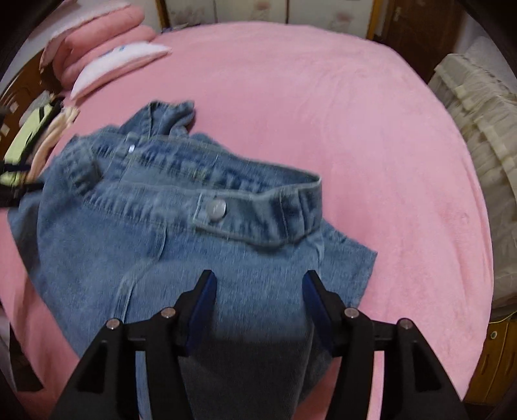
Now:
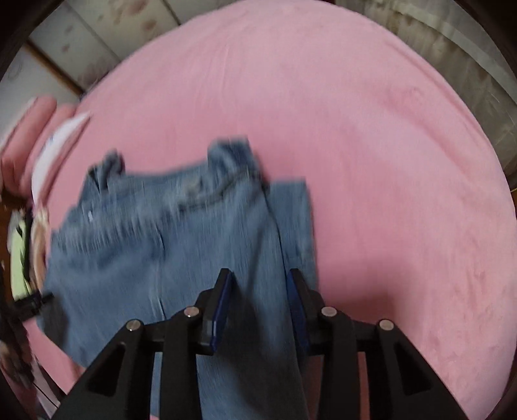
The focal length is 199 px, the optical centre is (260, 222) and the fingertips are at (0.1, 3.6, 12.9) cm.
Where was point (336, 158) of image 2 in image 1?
[399, 244]
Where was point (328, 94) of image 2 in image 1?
[409, 183]
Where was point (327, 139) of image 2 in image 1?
[398, 224]
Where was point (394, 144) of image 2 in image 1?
[435, 253]
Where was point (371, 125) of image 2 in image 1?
[428, 229]
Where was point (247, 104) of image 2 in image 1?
[346, 148]
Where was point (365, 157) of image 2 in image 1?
[416, 254]
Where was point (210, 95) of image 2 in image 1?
[313, 113]
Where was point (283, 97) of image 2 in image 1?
[377, 162]
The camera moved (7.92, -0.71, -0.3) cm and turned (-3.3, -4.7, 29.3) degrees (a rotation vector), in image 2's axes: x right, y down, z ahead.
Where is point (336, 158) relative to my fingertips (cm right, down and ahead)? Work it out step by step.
Same point in image 1: (399, 244)
Lens distortion: too large to triangulate
Depth by eye ≈ 15.9 cm
Right of the camera ≈ 6.6 cm
Down from the camera ≈ -5.6 cm
Offset = (right, down, depth) - fingertips = (6.6, -5.6, 15.9) - (0.1, 3.6, 12.9) = (6.5, -9.2, 3.0) cm
Is that point where the fingertips would close? no
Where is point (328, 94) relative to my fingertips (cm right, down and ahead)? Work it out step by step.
Same point in image 1: (409, 183)
Lens distortion: too large to triangulate
Depth by eye ≈ 18.5 cm
Right of the camera ≈ 7.8 cm
Down from the camera ≈ -14.8 cm
Offset = (right, down, depth) - fingertips = (7.8, -14.8, 18.5) - (0.1, 3.6, 12.9) = (7.7, -18.4, 5.6) cm
Is that point where the fingertips would close? no
